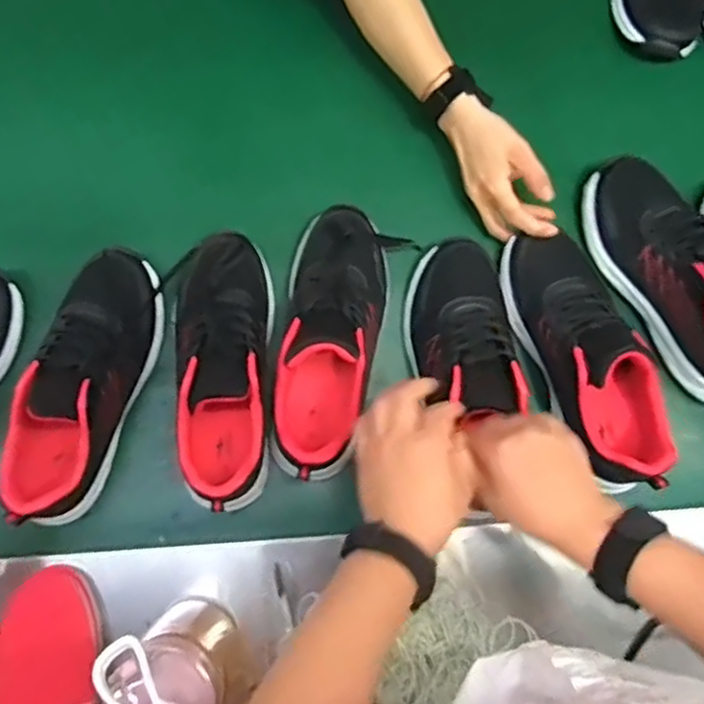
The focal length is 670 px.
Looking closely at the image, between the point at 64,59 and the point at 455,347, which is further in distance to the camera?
the point at 64,59

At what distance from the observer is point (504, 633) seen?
0.62m

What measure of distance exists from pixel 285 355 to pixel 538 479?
233 mm

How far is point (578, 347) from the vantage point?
0.61 metres

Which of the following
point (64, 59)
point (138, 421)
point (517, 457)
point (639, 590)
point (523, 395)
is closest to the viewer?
point (639, 590)

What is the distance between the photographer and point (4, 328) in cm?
62.4

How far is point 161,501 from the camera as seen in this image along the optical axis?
2.258 feet

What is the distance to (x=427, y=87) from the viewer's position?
0.68 meters

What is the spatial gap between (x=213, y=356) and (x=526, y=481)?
0.924 ft

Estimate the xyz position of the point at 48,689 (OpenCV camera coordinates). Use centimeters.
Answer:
(-27.0, 29.6, 59.1)

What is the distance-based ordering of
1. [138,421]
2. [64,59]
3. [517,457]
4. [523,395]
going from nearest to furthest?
1. [517,457]
2. [523,395]
3. [138,421]
4. [64,59]

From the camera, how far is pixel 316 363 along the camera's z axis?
66.3 cm

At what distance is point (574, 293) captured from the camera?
2.135 feet

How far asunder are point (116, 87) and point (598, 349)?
64.8cm

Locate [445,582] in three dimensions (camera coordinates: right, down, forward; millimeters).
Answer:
(82, 207, 632)

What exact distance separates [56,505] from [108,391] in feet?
0.36

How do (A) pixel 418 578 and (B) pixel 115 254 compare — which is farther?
(B) pixel 115 254

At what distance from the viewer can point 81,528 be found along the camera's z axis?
0.65 m

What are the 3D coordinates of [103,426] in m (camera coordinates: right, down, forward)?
(-0.228, 0.066, 0.594)

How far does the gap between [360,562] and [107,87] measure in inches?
26.50

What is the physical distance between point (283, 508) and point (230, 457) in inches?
4.89

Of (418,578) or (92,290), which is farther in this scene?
(92,290)

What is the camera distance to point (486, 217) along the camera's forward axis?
2.272ft
